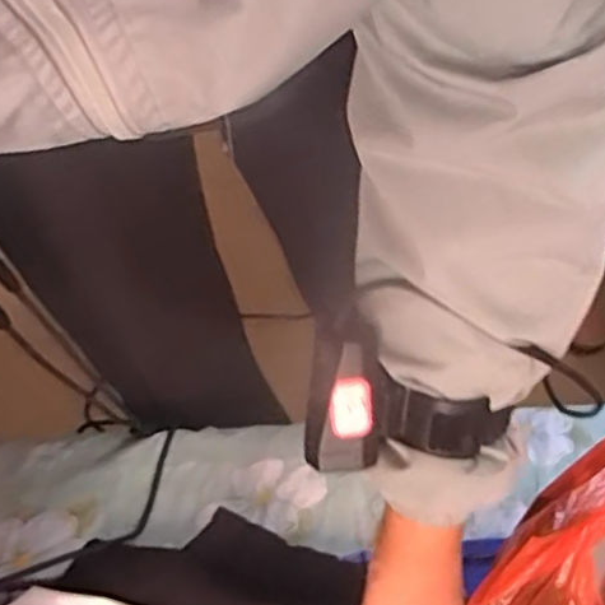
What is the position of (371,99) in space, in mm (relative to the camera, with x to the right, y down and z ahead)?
(32, -85, 353)

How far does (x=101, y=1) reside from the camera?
221 millimetres

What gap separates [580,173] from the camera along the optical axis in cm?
30.5

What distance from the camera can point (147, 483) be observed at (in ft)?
2.105

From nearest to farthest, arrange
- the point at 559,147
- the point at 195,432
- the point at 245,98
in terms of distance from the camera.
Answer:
1. the point at 245,98
2. the point at 559,147
3. the point at 195,432

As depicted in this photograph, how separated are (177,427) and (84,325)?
0.117 metres

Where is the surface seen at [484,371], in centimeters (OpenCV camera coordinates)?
(8.4, 3.2, 35.4)

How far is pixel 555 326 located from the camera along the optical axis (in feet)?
1.123

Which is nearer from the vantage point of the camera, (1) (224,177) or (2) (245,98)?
(2) (245,98)

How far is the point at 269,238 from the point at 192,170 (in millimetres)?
96

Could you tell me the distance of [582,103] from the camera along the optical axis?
0.295 metres

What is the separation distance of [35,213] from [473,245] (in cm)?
37.8

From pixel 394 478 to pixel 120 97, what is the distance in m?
0.210

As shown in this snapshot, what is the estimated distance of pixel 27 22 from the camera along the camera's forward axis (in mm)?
220

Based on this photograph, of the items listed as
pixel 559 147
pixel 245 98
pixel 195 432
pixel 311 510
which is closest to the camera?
pixel 245 98

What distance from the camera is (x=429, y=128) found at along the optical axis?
1.024 ft

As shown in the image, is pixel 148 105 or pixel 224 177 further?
pixel 224 177

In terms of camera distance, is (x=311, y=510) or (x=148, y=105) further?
(x=311, y=510)

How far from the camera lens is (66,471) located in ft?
2.153

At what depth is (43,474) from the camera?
2.150 ft

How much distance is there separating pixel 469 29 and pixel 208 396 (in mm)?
492

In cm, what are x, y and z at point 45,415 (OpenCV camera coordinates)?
(-34.2, 16.2, 115.1)
